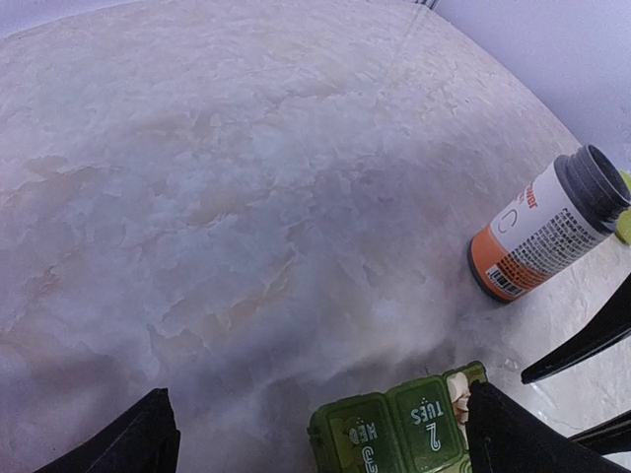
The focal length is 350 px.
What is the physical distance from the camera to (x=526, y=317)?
0.667 feet

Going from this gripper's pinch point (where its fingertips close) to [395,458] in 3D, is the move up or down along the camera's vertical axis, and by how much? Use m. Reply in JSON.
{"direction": "down", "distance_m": 0.031}

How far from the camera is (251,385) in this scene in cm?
13.3

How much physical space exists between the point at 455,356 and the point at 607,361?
183 millimetres

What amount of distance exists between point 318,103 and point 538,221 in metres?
0.172

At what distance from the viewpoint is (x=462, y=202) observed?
9.48 inches

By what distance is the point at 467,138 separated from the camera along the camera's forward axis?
0.974 ft

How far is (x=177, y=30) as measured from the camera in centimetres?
25.2

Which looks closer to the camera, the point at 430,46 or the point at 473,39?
the point at 430,46

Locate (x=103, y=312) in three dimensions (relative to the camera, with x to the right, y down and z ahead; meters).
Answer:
(-0.091, 0.032, 0.127)

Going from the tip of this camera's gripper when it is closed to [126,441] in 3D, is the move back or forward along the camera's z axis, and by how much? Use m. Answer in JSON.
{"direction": "back", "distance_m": 0.029}

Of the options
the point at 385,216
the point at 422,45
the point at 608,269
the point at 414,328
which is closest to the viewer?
the point at 414,328

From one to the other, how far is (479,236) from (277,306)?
0.439 feet

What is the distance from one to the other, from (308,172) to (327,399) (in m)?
0.127

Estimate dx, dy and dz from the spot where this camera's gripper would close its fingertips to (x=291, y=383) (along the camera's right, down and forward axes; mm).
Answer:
(-12, 11, 44)

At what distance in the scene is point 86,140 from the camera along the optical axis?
16.7 centimetres

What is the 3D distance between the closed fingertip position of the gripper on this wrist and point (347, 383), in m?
0.055

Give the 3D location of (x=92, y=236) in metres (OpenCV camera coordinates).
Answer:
(-0.106, 0.000, 0.142)

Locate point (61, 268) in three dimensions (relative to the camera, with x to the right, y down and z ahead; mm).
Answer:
(-116, 14, 128)

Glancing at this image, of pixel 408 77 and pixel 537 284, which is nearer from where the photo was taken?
pixel 537 284

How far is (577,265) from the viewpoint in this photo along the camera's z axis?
261 mm

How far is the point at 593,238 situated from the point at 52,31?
0.427 meters

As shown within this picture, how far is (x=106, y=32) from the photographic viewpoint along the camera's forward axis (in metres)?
0.226

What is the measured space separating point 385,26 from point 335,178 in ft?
1.041

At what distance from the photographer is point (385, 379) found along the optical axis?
152 mm

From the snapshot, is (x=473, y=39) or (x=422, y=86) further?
(x=473, y=39)

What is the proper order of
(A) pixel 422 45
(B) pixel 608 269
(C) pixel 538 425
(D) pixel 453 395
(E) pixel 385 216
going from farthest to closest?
(A) pixel 422 45 > (B) pixel 608 269 > (E) pixel 385 216 > (D) pixel 453 395 > (C) pixel 538 425
